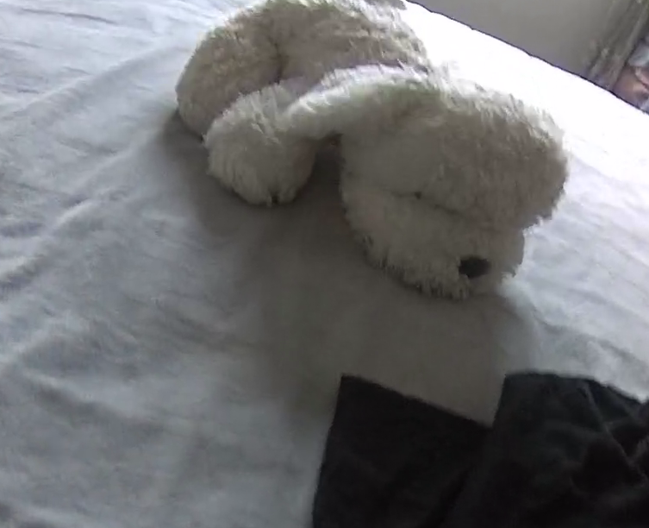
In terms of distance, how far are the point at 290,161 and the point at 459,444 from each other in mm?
183

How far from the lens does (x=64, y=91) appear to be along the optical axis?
1.376 feet

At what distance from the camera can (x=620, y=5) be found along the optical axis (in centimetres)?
192.5

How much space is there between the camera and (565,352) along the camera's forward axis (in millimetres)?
356

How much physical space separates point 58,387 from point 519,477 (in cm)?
18.1

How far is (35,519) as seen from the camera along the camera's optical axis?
17.1cm

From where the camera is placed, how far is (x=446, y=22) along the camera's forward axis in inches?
47.88

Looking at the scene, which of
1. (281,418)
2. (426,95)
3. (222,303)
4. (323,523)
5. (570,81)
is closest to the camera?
(323,523)

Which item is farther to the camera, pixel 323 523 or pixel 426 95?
pixel 426 95

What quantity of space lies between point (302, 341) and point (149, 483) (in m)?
0.105

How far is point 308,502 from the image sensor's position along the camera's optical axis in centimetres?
21.2

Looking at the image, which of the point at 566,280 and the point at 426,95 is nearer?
the point at 426,95

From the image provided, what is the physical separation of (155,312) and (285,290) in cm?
6.8

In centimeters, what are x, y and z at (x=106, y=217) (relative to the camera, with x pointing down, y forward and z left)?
(-2.6, 30.9, 10.7)

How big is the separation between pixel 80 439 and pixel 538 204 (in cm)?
26.1

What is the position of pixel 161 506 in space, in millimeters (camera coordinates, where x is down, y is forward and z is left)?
(76, 192, 53)

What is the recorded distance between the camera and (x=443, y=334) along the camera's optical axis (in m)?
0.324

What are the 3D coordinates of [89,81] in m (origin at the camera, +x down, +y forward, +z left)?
(-0.142, 0.445, 0.170)

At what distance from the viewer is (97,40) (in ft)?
1.771

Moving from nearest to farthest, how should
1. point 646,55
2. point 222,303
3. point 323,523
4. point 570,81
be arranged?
point 323,523 → point 222,303 → point 570,81 → point 646,55

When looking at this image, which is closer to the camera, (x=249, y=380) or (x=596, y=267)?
(x=249, y=380)

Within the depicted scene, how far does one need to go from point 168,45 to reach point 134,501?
1.563 feet

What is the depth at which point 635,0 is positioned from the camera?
1.903m
